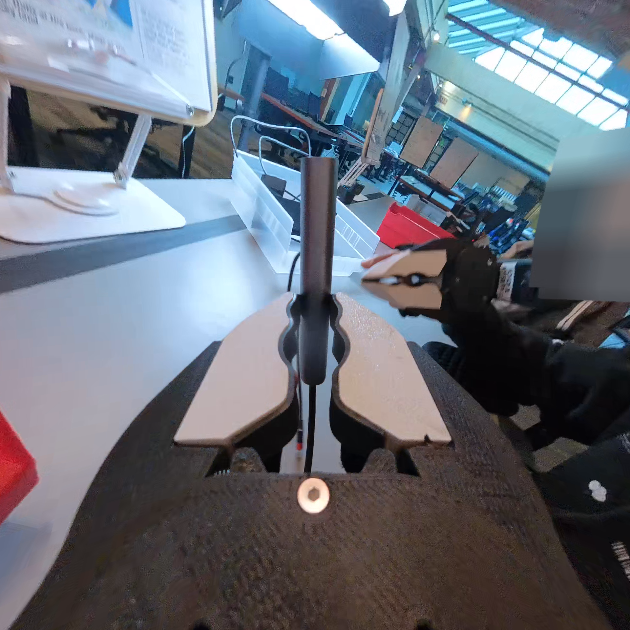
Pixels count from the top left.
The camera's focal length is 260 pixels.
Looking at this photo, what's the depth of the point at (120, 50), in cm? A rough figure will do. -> About 29 cm
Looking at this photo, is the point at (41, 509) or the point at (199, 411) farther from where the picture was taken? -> The point at (41, 509)
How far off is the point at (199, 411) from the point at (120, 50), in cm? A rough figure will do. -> About 42 cm
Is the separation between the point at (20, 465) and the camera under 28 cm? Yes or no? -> Yes
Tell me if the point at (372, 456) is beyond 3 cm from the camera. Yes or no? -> Yes
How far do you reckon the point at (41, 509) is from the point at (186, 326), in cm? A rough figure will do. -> About 18 cm
